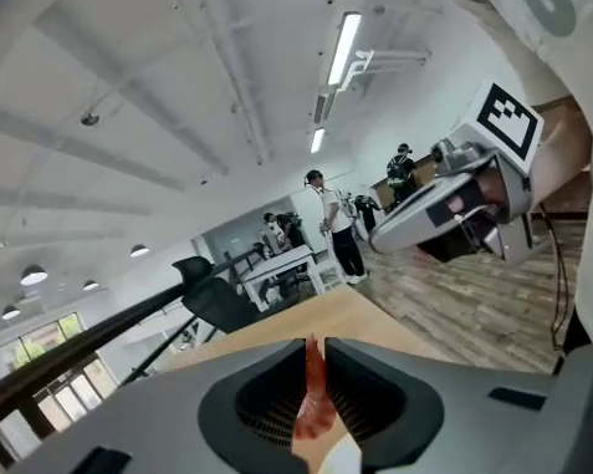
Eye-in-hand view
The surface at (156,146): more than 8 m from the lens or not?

No.

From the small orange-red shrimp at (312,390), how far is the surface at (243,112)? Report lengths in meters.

3.90

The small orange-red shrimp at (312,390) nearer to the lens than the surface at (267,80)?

Yes.

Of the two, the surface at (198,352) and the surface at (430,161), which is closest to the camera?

surface at (198,352)

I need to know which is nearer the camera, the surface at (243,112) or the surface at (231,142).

surface at (243,112)

